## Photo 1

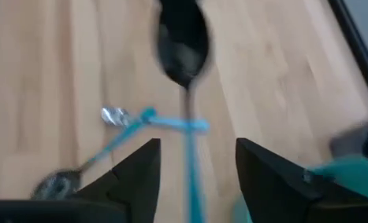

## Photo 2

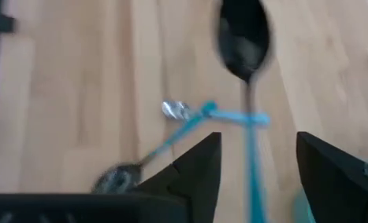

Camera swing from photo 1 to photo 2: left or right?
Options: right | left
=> left
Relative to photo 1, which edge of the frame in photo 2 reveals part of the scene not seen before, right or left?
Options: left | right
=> left
